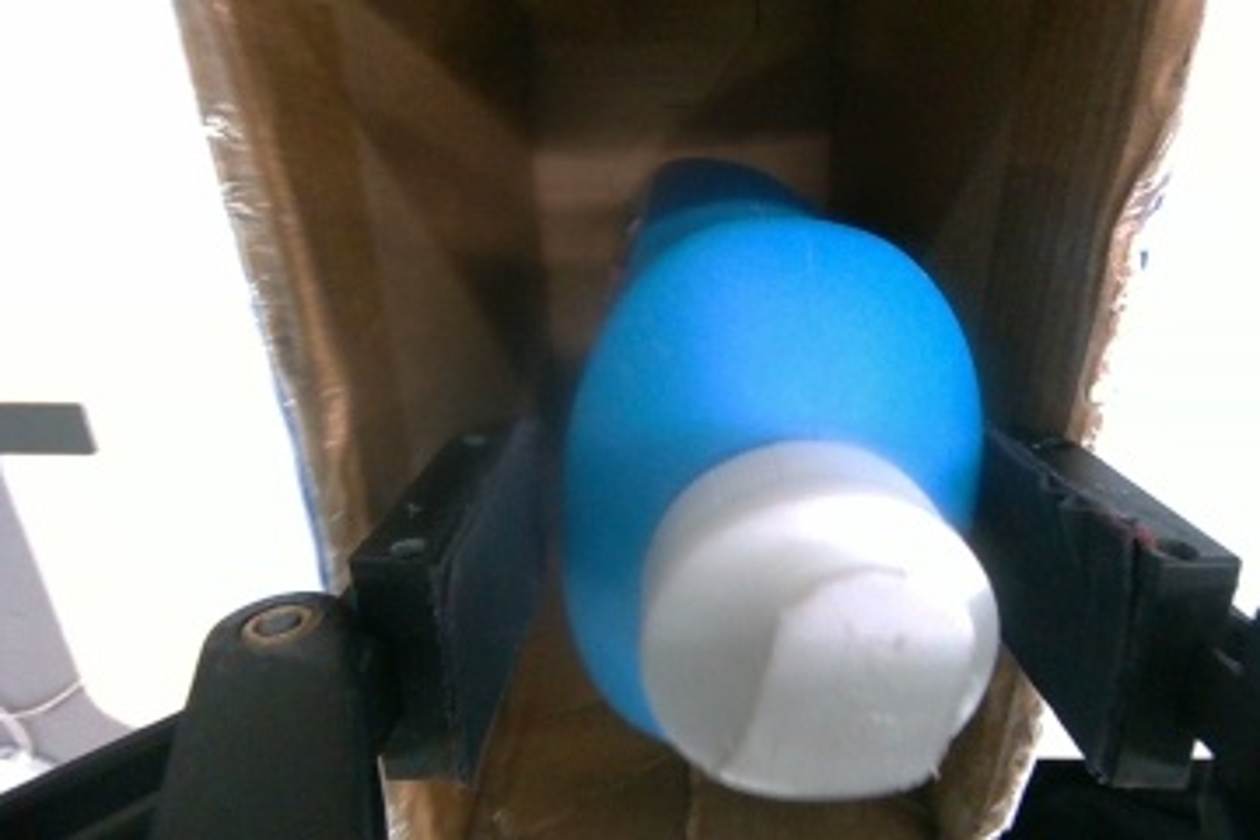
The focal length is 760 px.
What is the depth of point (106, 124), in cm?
23.7
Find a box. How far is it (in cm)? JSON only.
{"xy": [446, 131], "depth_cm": 14.2}
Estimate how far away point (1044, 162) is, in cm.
9.7
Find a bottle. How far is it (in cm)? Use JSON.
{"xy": [778, 596], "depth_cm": 5.4}
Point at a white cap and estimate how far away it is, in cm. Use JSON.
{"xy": [820, 614], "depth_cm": 5.4}
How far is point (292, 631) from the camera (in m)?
0.064
